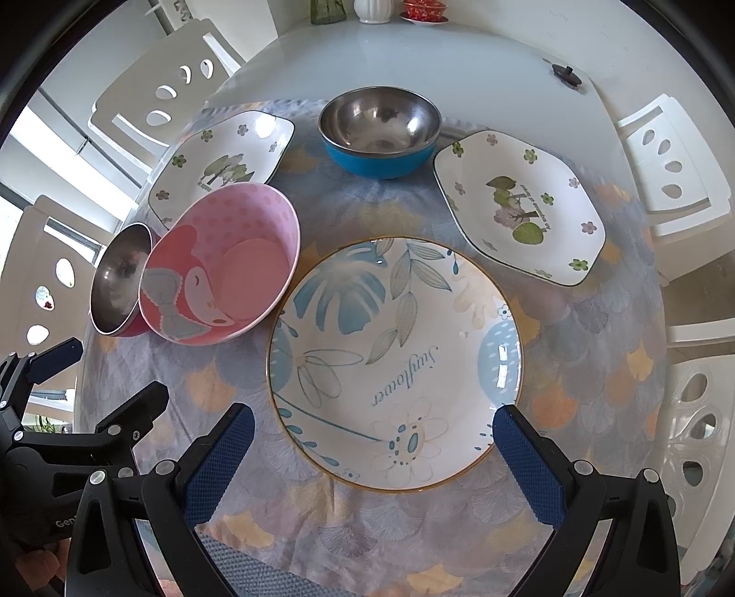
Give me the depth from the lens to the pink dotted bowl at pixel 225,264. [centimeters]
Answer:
About 24.5 centimeters from the camera.
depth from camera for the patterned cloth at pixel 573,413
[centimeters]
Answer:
About 21.6 centimeters.
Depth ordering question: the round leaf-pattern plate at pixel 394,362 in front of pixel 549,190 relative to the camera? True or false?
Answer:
True
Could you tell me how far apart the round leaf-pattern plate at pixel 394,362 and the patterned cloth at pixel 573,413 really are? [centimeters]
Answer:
Roughly 18.9 centimeters in a straight line.
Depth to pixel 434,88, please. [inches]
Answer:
That's 11.9 inches.
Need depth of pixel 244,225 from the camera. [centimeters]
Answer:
Depth: 23.9 centimeters.
